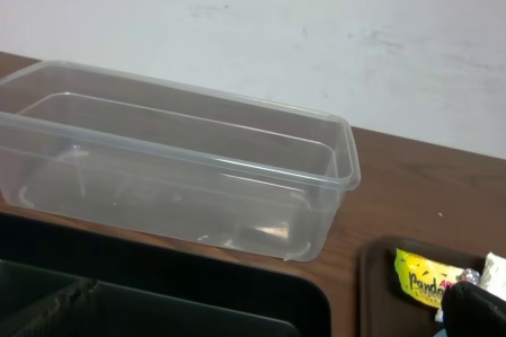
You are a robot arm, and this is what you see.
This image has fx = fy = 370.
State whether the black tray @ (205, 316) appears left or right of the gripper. left
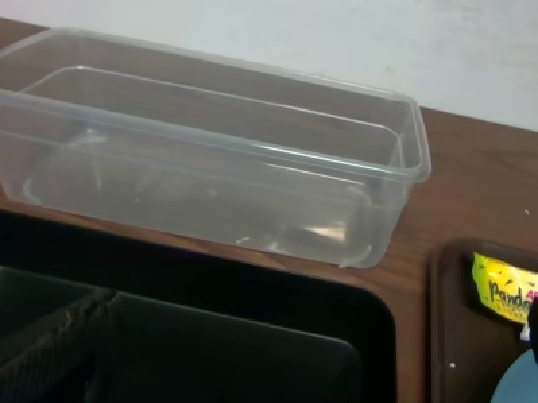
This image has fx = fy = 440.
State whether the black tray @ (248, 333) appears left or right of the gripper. left
